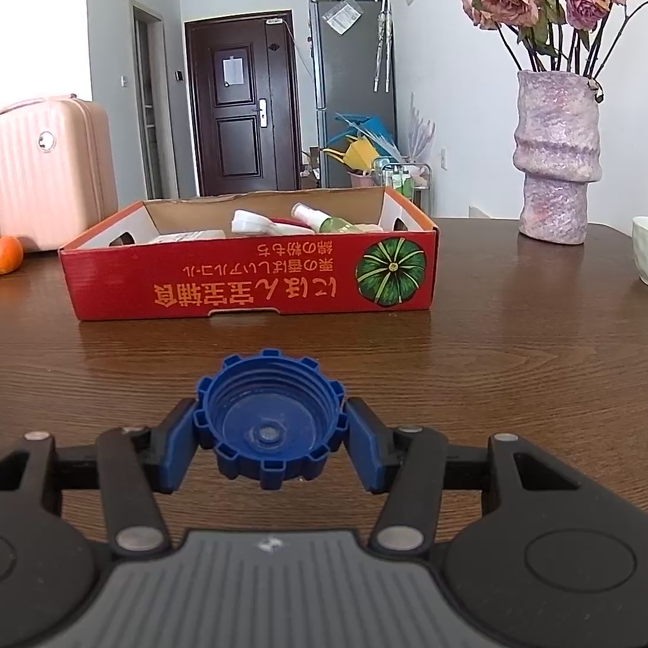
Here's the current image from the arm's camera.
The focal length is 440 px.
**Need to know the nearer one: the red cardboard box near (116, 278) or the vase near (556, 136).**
red cardboard box

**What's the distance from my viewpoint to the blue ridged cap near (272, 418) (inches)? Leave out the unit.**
5.5

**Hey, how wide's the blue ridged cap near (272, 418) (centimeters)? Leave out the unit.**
4.4

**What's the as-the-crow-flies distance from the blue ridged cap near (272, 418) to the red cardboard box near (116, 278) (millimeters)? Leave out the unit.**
269

